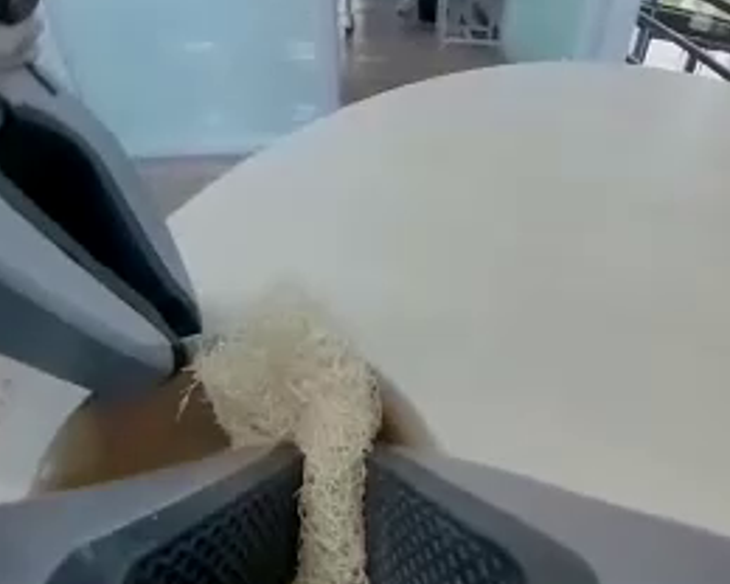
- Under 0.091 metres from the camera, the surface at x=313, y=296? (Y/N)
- N
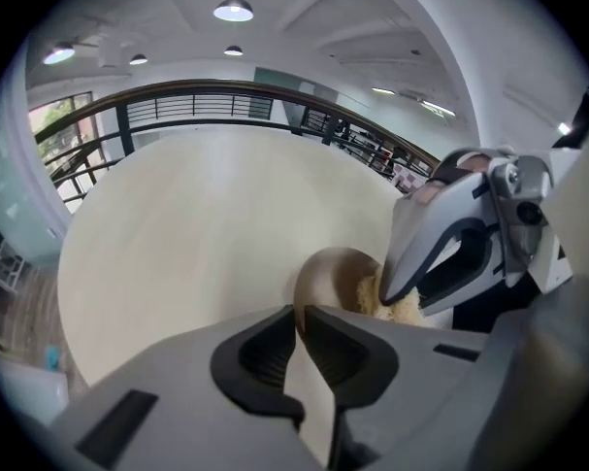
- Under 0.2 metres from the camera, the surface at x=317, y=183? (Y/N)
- N
